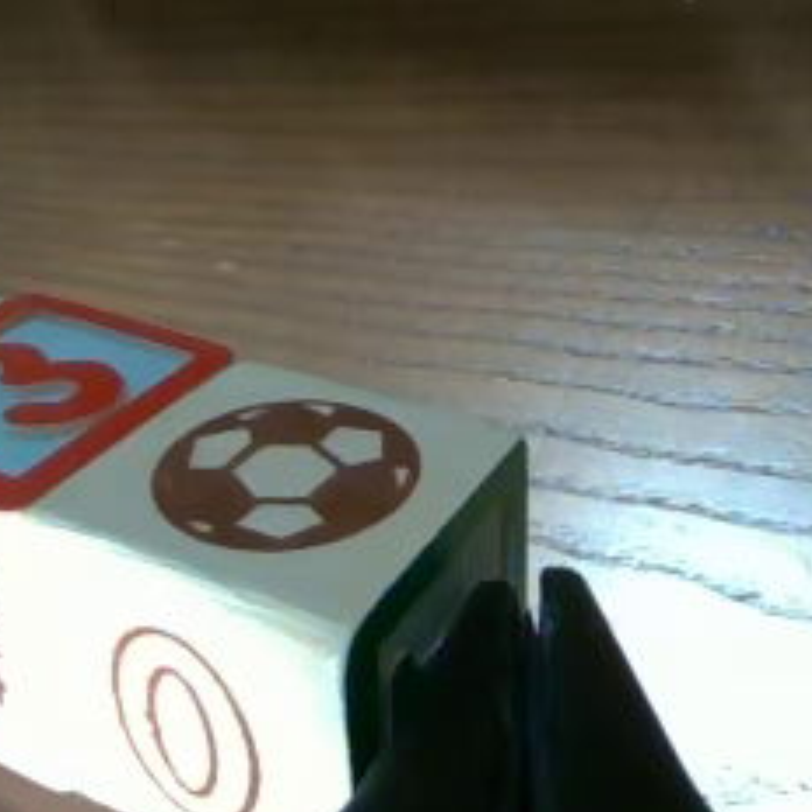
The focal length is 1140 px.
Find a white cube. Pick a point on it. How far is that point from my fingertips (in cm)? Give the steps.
Where the fingertips would meet: pixel (494, 671), depth ≈ 9.5 cm
White cube: pixel (152, 537), depth ≈ 8.9 cm
Forward = object depth - fingertip depth = 8.9 - 9.5 = -0.6 cm
Right of the fingertips ≈ -2.7 cm
Down from the fingertips ≈ -1.3 cm
Straight-line distance = √(forward² + right² + down²) = √((-0.6)² + (-2.7)² + (-1.3)²) = 3.1 cm
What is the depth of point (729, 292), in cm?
17.5
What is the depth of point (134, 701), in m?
0.092
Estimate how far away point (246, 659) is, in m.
0.084
